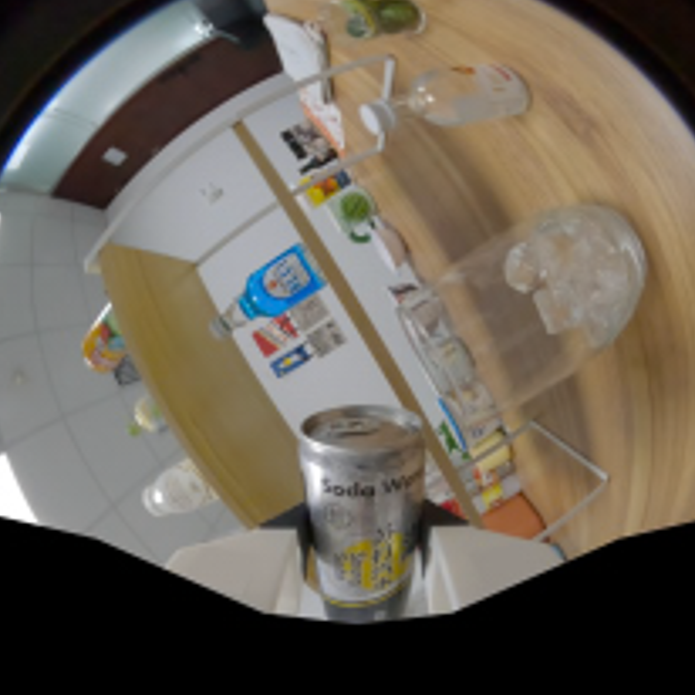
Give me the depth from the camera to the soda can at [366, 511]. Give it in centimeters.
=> approx. 8.7 centimeters
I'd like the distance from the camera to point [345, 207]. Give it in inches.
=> approx. 22.9 inches
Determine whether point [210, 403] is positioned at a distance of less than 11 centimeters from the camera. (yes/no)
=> no
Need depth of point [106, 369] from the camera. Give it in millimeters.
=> approx. 238 millimeters
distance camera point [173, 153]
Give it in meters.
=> approx. 1.949 meters
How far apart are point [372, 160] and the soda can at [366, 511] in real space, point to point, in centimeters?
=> approx. 49.4 centimeters
